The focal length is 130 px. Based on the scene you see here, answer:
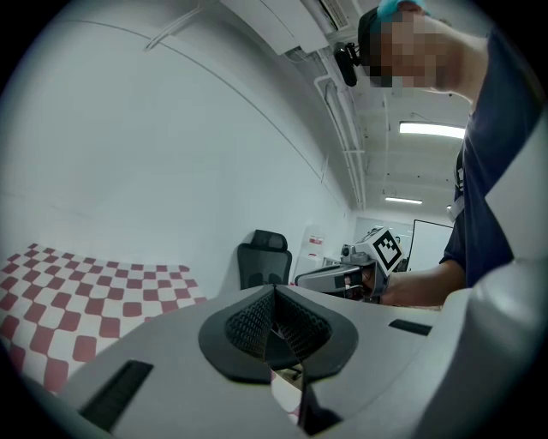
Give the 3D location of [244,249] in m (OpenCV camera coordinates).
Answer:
(-0.228, 0.229, 0.983)

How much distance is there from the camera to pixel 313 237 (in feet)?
5.44

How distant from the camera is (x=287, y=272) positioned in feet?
3.62

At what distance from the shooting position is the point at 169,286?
0.45m

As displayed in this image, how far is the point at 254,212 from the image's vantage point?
108.0 centimetres

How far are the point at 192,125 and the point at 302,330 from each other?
98.4cm

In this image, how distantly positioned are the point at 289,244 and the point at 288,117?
147.1 cm

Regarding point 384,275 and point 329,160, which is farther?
point 329,160

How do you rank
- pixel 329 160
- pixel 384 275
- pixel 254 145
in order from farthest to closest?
1. pixel 329 160
2. pixel 254 145
3. pixel 384 275

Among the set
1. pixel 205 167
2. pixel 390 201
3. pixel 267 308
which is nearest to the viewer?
pixel 267 308

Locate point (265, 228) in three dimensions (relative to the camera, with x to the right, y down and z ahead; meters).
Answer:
(-0.072, 0.081, 1.198)

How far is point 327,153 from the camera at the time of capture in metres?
2.05

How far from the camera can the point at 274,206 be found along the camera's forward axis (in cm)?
124.9

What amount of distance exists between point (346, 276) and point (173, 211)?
83.1 cm

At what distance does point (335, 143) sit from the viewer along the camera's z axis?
230.3cm

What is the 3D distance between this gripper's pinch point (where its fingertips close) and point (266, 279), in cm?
98.5

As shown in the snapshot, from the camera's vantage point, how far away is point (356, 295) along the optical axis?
18.5cm

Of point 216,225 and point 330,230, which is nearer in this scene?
point 216,225

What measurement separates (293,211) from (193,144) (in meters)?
1.17

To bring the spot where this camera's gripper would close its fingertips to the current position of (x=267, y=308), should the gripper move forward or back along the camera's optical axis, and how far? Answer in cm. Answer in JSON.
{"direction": "back", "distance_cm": 2.4}

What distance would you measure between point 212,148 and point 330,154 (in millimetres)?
2192

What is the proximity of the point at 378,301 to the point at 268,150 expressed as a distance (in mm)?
1224

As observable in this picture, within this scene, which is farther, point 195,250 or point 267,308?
point 195,250

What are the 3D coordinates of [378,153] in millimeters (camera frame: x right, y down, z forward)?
(2521, -1615, 2416)

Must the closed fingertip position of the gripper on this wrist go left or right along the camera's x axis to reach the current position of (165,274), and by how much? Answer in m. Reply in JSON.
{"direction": "left", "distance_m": 0.569}

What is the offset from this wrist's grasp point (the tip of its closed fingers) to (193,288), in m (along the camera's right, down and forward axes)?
(-0.390, 0.277, 0.411)

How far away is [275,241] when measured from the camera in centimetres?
111.9
